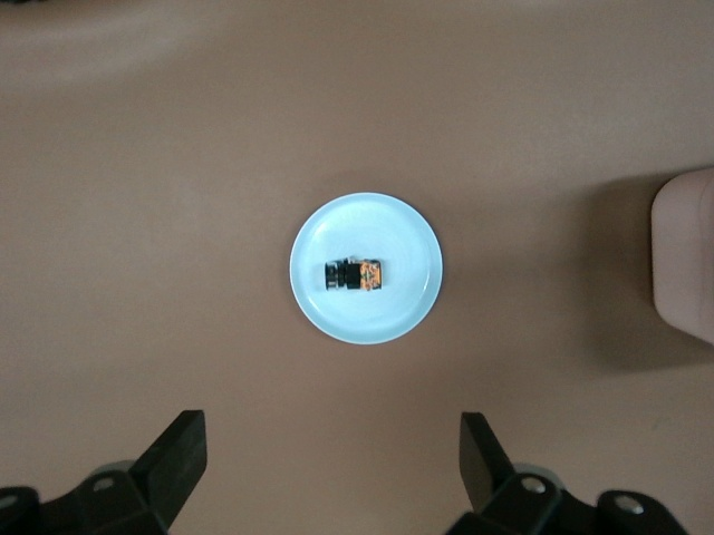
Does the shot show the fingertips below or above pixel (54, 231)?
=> below
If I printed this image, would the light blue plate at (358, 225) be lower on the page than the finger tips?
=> no
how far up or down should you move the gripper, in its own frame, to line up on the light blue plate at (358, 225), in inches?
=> 3.4 up
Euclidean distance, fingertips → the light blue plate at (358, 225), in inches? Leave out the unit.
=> 15.2
